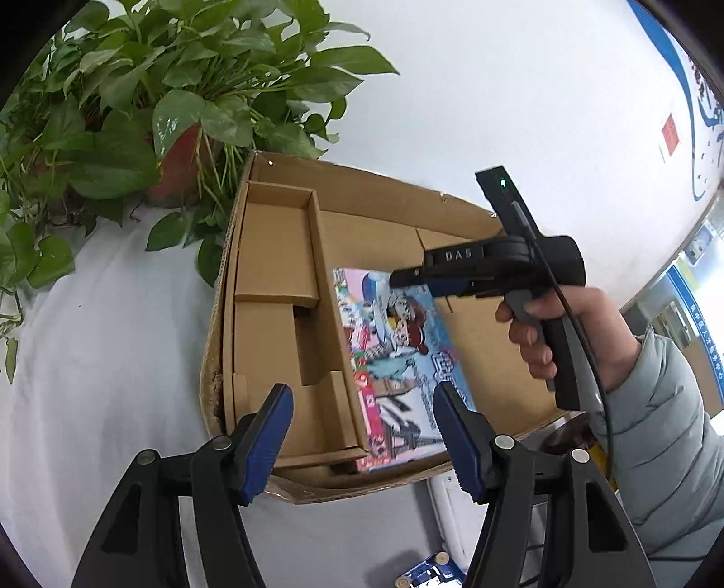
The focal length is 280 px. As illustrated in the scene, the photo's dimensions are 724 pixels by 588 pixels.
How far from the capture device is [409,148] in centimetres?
45.7

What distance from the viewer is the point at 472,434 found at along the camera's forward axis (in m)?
0.079

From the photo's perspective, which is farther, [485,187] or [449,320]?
[449,320]

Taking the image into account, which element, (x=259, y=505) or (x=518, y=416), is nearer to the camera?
(x=259, y=505)

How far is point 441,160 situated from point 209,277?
0.465 meters

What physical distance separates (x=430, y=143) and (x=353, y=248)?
1.039 ft

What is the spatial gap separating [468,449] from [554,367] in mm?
153

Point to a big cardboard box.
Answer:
(362,190)

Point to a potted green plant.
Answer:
[172,113]

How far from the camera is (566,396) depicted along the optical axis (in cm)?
16.5

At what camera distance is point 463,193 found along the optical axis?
54.7 cm

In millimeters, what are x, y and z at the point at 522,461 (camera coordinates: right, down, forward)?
(48, 46, 62)

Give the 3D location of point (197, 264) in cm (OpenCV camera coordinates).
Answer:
(-18.9, -4.7, 28.1)

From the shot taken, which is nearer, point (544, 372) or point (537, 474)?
point (537, 474)

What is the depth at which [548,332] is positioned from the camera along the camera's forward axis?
17.9cm

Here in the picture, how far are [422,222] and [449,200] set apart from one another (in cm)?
5.0

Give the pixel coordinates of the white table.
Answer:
[91, 362]

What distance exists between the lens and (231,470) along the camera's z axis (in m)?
0.065

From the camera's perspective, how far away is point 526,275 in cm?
18.0

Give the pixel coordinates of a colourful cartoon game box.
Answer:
[398,362]

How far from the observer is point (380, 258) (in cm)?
30.9
